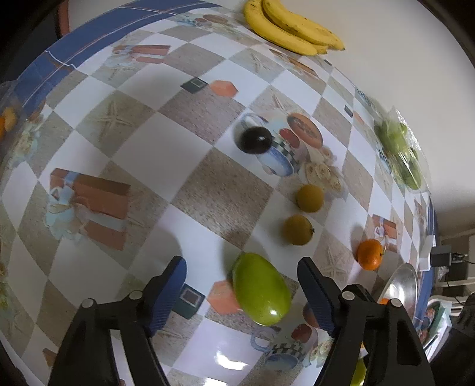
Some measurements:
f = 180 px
* **distance from the smooth green mango at (261,291) to the dark fruit at (256,139):** 113 mm
* **the dark fruit at (256,139) real width:** 28 mm
* **depth of the dark fruit at (256,139):** 140 mm
